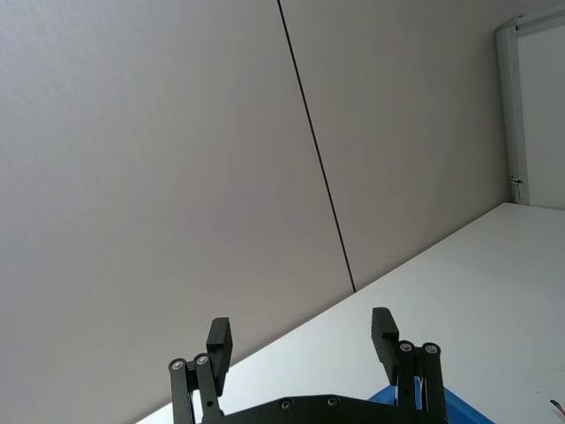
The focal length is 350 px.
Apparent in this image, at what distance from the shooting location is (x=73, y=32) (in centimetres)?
37.9

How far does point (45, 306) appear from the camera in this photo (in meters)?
0.402

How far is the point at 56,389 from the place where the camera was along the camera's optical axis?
0.418 m

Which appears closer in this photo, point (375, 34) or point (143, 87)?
point (143, 87)

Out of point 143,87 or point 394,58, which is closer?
point 143,87

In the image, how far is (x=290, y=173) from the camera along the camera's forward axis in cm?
52.1

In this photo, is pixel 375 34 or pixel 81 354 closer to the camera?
pixel 81 354

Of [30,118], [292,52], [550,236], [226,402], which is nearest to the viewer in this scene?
[30,118]

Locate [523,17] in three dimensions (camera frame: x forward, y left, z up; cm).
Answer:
(59.5, -41.4, 32.7)

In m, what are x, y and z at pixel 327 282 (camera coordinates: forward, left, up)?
(0.581, -0.072, -0.126)

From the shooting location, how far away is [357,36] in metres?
0.533

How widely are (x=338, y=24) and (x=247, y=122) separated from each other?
0.207m

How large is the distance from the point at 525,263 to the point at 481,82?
1.136ft

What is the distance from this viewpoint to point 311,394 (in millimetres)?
428

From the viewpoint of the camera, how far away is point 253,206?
0.504m

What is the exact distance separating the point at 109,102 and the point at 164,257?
0.201 meters

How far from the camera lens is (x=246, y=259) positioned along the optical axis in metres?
0.511

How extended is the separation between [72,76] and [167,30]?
4.80 inches

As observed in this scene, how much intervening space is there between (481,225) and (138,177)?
0.635 meters

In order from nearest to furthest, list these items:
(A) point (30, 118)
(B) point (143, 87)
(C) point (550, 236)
(A) point (30, 118), (B) point (143, 87), (C) point (550, 236)

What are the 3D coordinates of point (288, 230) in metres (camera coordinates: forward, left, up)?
(0.535, -0.006, -0.037)

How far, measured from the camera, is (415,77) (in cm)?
59.1

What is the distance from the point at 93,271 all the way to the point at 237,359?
0.807 ft
